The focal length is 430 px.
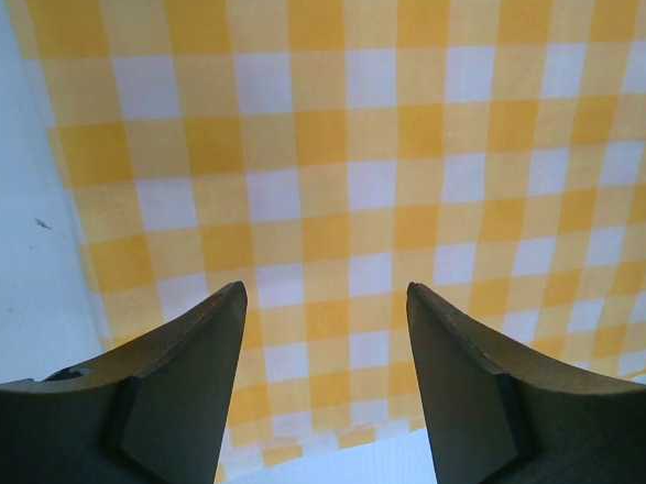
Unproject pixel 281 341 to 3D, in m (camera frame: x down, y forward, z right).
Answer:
(0.057, 0.243, -0.024)

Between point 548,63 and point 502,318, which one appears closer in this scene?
point 548,63

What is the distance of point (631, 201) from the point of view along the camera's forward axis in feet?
0.82

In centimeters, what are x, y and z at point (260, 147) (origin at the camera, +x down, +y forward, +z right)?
(-4.4, 20.1, -3.0)

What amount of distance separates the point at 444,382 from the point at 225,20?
164 millimetres

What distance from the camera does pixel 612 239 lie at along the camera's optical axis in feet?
0.85

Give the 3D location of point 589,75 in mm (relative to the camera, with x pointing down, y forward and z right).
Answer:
(-85, 216, 136)

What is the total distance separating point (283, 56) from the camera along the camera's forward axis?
18.8cm

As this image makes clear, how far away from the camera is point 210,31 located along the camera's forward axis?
0.588 feet

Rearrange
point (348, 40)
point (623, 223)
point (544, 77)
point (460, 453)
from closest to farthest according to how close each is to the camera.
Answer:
1. point (460, 453)
2. point (348, 40)
3. point (544, 77)
4. point (623, 223)

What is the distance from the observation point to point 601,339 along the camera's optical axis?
292 millimetres

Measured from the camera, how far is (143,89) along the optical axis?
0.18 m

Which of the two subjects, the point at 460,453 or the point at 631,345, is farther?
the point at 631,345

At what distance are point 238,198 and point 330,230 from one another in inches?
1.96

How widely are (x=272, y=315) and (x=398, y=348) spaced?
8.4 cm

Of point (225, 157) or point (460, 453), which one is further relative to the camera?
point (225, 157)

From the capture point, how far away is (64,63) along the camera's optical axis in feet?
0.57

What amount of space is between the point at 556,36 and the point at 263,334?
21.5 cm

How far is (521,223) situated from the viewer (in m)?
0.24

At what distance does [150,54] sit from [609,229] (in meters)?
0.27

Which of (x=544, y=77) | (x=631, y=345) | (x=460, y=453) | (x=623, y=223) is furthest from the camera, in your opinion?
(x=631, y=345)

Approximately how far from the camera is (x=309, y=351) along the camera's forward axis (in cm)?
24.9

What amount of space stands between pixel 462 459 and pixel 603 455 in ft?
0.15
